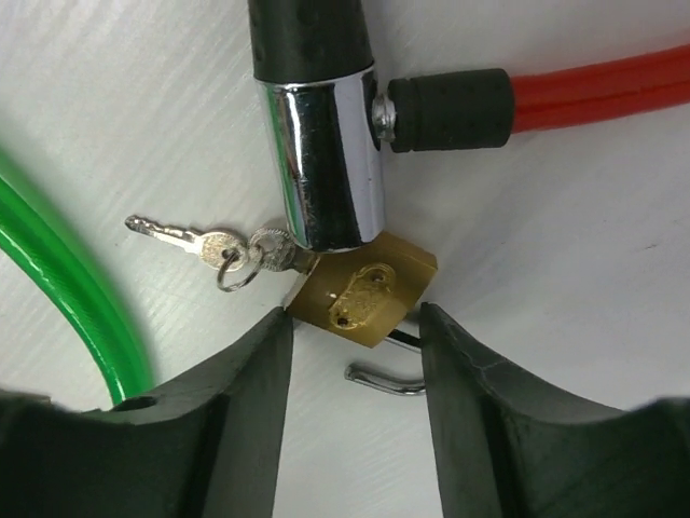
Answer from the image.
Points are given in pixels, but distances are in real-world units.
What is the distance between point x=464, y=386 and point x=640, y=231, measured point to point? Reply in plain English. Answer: A string stretched from point x=464, y=386 to point x=640, y=231 would measure 8.4cm.
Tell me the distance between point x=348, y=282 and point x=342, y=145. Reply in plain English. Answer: distance from point x=348, y=282 to point x=342, y=145 is roughly 4.6cm
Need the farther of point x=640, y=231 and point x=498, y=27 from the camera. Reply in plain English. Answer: Checking point x=640, y=231 against point x=498, y=27, the farther from the camera turns out to be point x=640, y=231.
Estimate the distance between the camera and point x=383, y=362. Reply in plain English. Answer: The picture puts point x=383, y=362 at a depth of 16.5cm.
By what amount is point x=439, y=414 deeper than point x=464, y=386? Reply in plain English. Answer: Point x=439, y=414 is more remote from the camera than point x=464, y=386 by 2.7cm.
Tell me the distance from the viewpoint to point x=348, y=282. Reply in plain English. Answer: From the look of it, point x=348, y=282 is 13.3cm from the camera.
